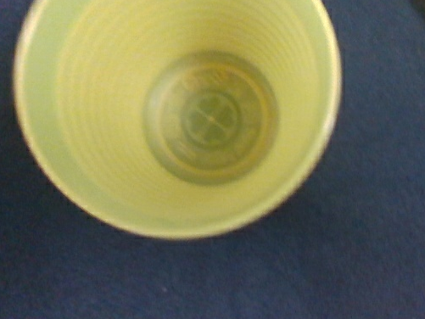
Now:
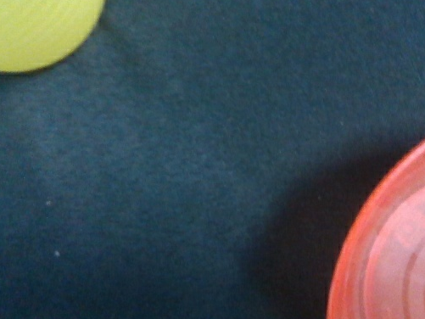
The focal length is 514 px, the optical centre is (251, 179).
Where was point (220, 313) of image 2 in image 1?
out of view
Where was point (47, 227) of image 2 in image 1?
[157, 309]
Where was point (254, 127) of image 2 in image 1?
[343, 298]
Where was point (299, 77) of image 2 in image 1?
[394, 274]
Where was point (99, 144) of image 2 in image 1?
[221, 262]
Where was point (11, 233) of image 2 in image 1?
[128, 303]
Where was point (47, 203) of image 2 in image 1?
[164, 291]
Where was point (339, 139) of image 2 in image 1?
out of view
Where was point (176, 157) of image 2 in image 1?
[275, 296]
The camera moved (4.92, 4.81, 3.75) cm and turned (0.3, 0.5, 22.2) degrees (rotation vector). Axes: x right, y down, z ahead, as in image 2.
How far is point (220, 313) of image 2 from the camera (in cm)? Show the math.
Match in image 1: out of view, so can't triangulate
Depth by eye ≈ 16.8 cm
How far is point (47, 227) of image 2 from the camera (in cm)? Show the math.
Match in image 1: (157, 309)
Lens distortion: small
With the camera's turn undone = (157, 309) rotated by (-0.3, -0.5, -22.2) degrees = (209, 339)
Disparity in x = 209 − 47 = 162 px
Pixels from centre = 209 − 251 = -42 px
Depth = (focal length × move right − pixels from centre × move ahead) ÷ disparity = (514 × 4.92 − (-42) × 3.75) ÷ 162 = (2528.88 − (-157.5)) ÷ 162 = 2686.38 ÷ 162 = 16.6 cm
